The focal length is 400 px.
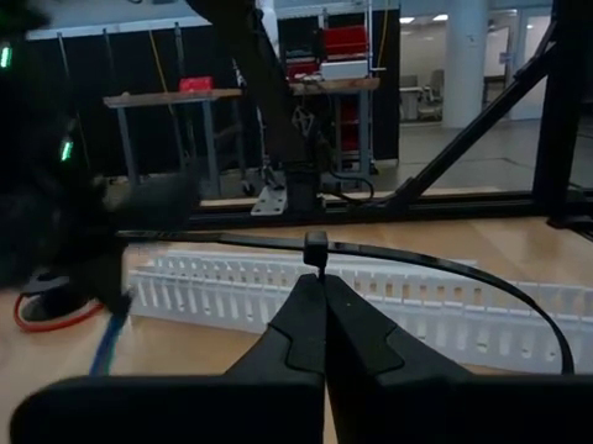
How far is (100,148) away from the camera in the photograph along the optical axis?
3814 millimetres

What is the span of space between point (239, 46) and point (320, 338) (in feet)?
1.453

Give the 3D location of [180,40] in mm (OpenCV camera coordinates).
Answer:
(-1044, -1644, 3591)

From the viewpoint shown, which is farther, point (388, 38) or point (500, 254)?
point (388, 38)

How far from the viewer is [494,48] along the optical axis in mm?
4858

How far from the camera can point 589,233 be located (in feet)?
1.710

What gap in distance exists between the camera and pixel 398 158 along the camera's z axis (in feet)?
12.383

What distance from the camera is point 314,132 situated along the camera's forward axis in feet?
1.881

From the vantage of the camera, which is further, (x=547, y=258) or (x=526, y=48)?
(x=526, y=48)

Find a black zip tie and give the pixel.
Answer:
(435,265)

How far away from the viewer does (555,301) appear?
0.308 meters

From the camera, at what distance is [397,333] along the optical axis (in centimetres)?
7.3

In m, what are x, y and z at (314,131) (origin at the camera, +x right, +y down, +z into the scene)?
(0.025, -0.129, 0.573)

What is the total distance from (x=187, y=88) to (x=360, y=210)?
8.621ft

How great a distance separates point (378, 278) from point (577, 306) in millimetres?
154

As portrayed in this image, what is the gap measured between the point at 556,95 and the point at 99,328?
2.040 ft

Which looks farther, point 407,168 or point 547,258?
point 407,168

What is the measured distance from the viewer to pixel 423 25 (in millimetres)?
4802
